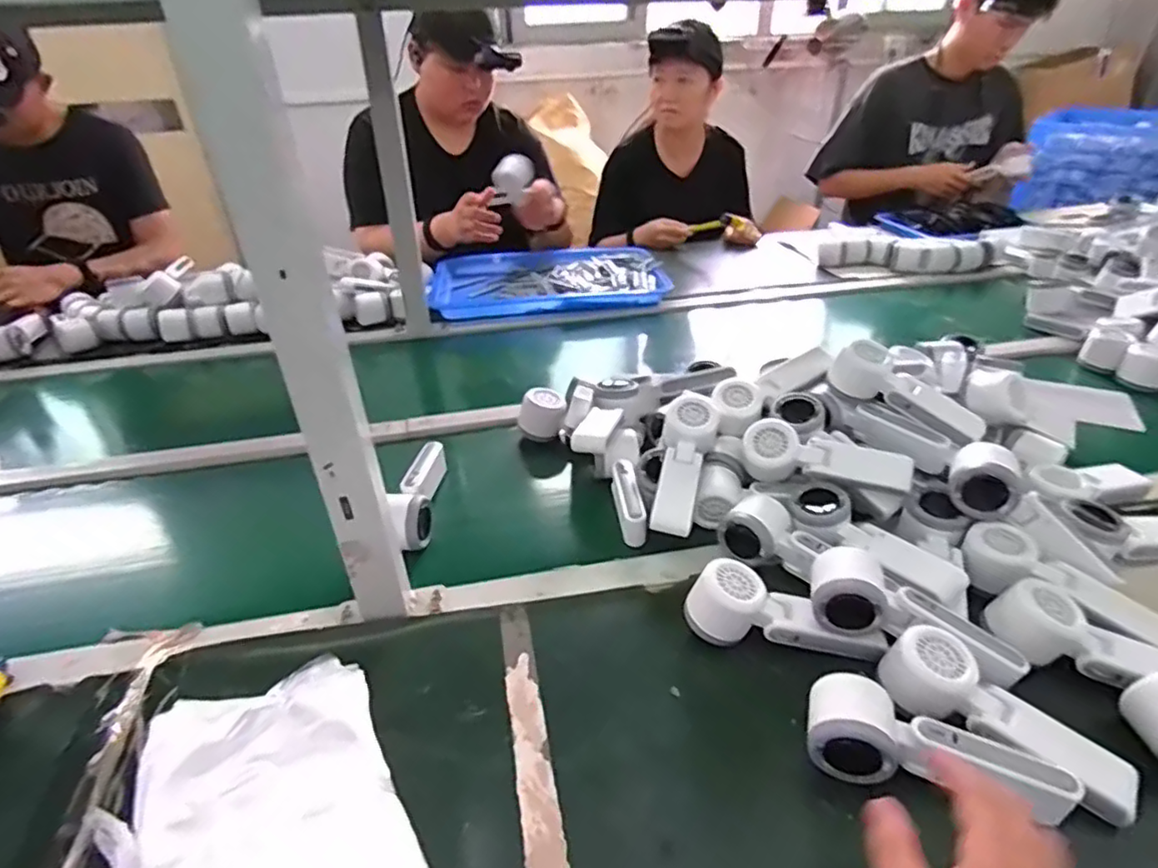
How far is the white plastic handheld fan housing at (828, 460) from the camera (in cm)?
66.4
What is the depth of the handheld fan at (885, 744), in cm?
44.4
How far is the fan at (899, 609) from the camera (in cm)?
52.4
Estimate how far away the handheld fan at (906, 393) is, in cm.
68.5
